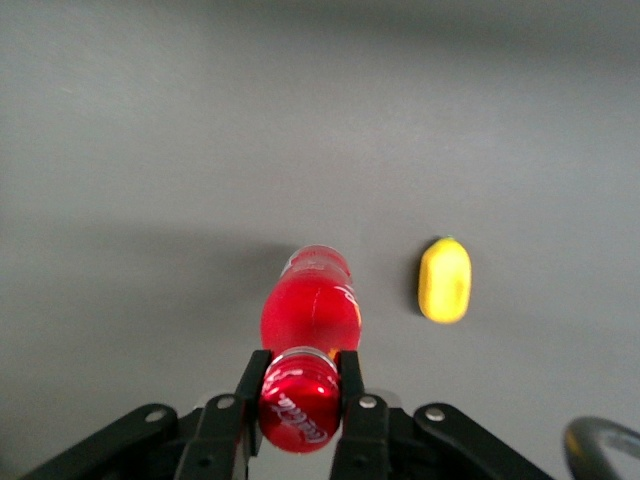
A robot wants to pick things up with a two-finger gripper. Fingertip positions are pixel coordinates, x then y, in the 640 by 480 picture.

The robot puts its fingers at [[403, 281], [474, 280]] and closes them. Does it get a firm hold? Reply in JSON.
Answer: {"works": true}

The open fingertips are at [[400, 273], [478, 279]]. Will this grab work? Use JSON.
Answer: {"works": true}

